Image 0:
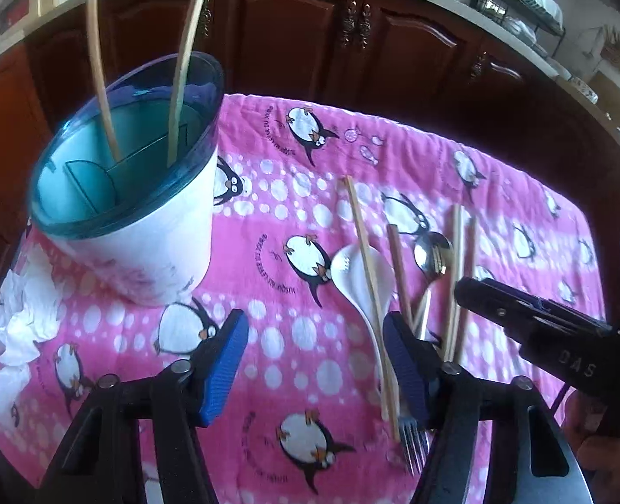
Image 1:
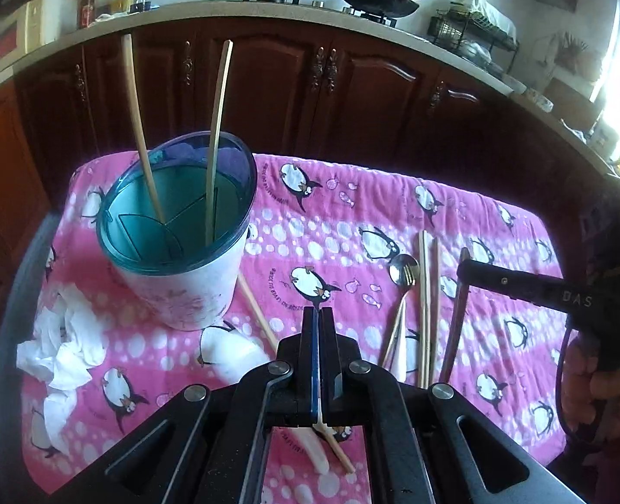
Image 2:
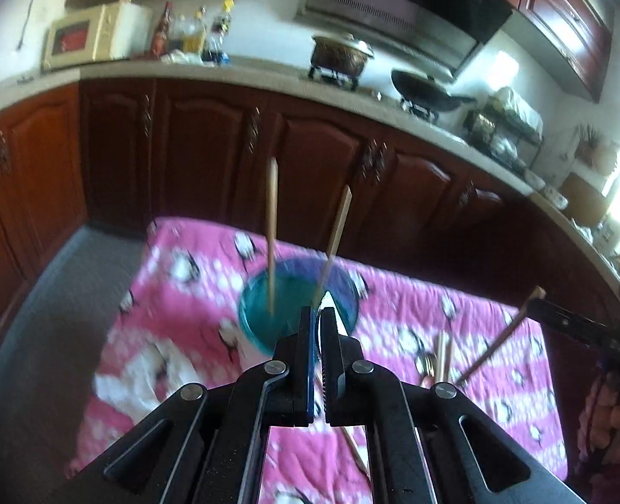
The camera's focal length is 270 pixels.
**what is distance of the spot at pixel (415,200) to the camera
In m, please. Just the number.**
0.961

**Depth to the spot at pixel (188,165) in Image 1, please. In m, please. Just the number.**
0.203

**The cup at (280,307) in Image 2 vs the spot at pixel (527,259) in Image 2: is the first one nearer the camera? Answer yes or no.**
yes

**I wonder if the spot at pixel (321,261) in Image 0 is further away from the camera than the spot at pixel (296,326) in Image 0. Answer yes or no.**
yes

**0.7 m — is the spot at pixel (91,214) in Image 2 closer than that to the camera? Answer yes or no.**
no

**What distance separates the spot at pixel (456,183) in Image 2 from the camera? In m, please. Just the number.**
0.908

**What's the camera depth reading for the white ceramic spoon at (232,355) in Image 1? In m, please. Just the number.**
0.219

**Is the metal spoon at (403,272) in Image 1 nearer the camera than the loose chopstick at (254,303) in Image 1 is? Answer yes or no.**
no

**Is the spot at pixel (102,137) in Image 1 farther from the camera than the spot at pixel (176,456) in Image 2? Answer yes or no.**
yes

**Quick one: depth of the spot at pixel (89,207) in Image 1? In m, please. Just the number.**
0.256

